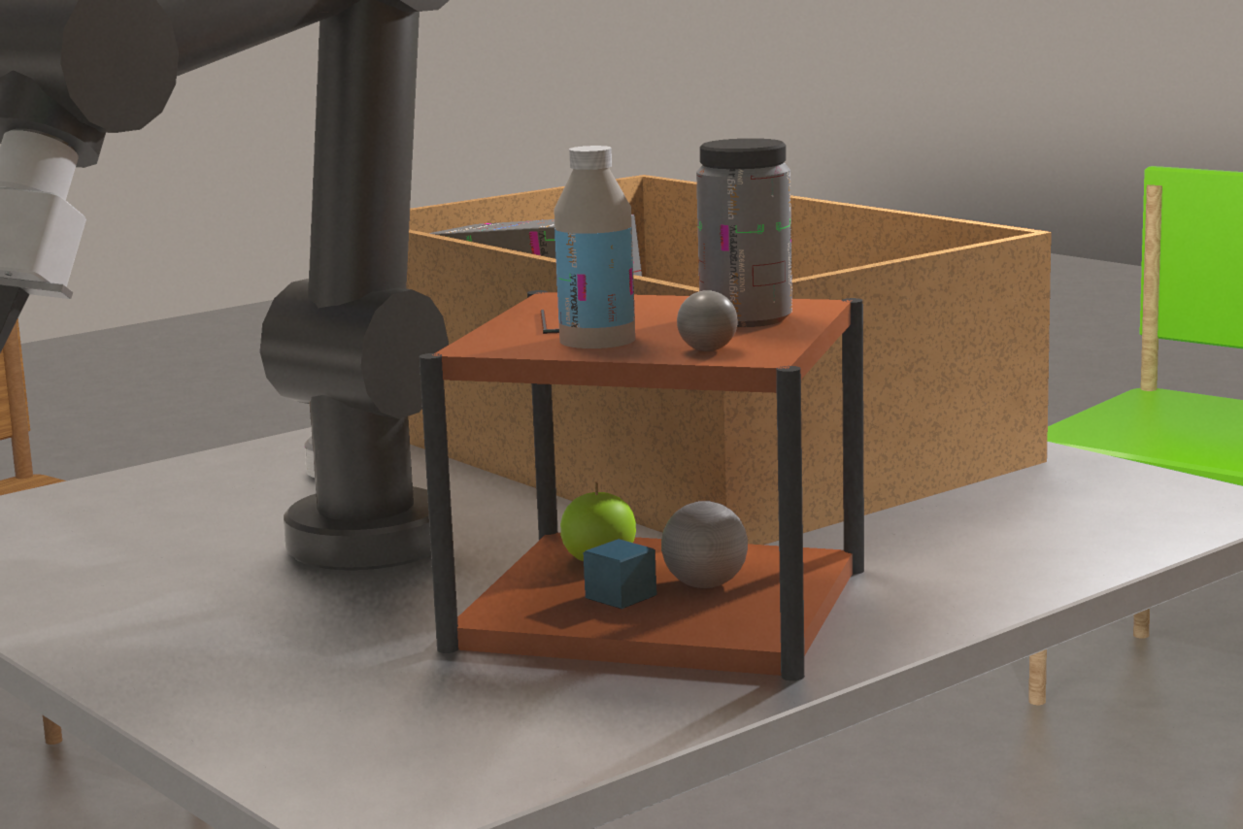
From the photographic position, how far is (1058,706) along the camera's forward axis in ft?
11.26

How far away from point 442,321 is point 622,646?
1.241 ft

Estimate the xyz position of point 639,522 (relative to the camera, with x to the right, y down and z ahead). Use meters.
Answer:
(0.016, 0.095, 1.804)

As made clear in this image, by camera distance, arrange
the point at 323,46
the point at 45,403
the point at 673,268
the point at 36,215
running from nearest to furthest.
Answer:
the point at 36,215
the point at 323,46
the point at 673,268
the point at 45,403

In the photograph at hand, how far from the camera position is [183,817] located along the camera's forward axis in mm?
3131

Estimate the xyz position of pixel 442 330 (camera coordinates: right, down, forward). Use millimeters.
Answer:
(-151, -71, 1731)

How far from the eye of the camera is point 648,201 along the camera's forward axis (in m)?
2.34

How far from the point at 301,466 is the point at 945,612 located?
73.1 cm

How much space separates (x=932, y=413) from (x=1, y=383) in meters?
1.90

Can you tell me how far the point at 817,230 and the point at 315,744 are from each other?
956mm

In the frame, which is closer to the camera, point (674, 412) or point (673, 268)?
point (674, 412)

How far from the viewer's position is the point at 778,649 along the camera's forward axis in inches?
57.26

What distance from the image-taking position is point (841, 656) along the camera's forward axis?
148.5 cm

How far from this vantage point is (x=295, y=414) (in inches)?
217.14

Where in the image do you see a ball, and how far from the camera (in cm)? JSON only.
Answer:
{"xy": [707, 320], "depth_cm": 142.9}

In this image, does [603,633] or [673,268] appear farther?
[673,268]

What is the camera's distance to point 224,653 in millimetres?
1533

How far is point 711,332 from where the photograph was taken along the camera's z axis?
1431 millimetres
